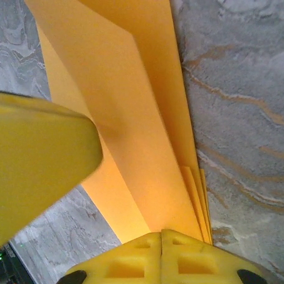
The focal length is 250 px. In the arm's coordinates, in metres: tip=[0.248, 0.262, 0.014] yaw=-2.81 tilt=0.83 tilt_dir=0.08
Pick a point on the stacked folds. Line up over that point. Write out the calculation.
Stacked folds: pixel (146, 138)
Where the gripper would land: (167, 240)
Gap right in the image ≈ -0.004 m
Gap up in the image ≈ 0.041 m
Image right, in the arm's axes = (cos(yaw), sin(yaw)) = (cos(-2.81), sin(-2.81)) = (-0.946, -0.326)
Image up, in the arm's axes = (-sin(yaw), cos(yaw)) = (0.326, -0.946)
Move = gap right · image right + gap up · image up = -0.004 · (-0.946, -0.326) + 0.041 · (0.326, -0.946) = (0.017, -0.037) m
Target = tip + move = (0.248, 0.262) + (0.017, -0.037) = (0.265, 0.225) m
Distance to move = √(0.017² + (-0.037)²) = 0.041 m
Lined up before the move (within 0.02 m)? 0.041 ≥ 0.02, so no
